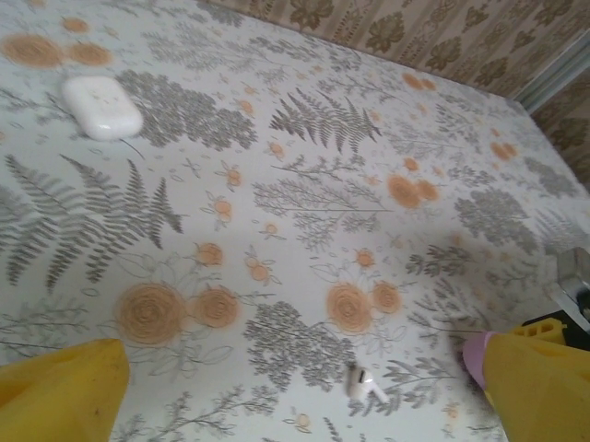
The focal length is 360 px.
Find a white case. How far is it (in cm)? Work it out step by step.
Position in the image: (99, 103)
Endpoints: (80, 76), (123, 137)
Size in the image = √((123 - 80)² + (137 - 76)²) = 75 px
Actual size ≈ 5.5 cm
Distance from the camera = focal length · actual size / size in the image = 360 · 5.5 / 75 = 26.4 cm
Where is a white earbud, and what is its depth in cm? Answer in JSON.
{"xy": [361, 382], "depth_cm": 24.5}
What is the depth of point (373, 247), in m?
0.34
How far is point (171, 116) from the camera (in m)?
0.31
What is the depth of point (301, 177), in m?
0.34
